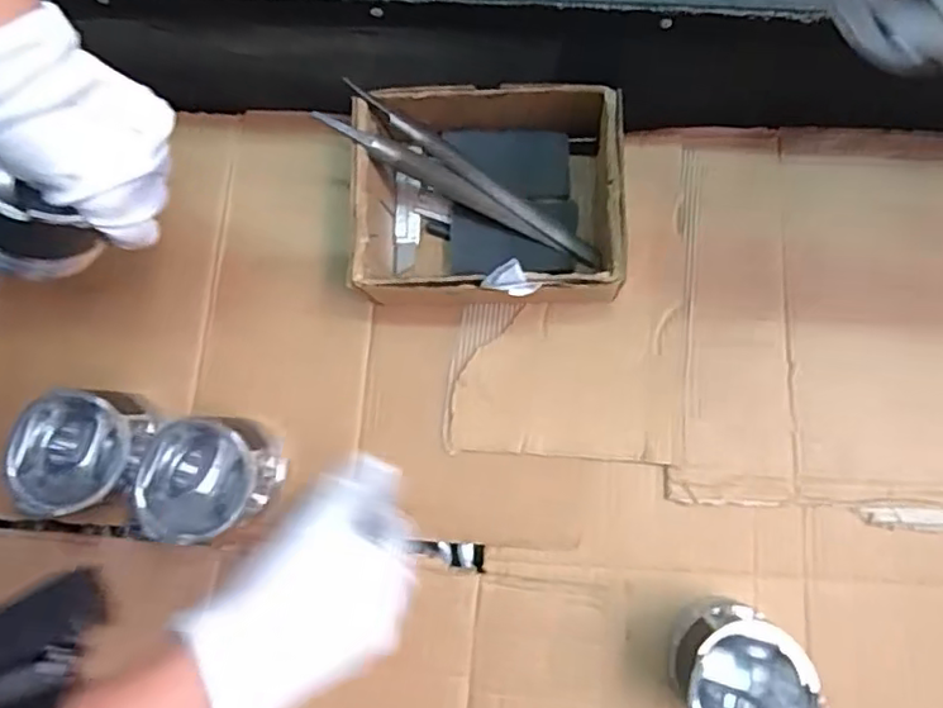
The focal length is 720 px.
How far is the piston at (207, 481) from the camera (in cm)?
53.8
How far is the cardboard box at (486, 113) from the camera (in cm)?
56.6
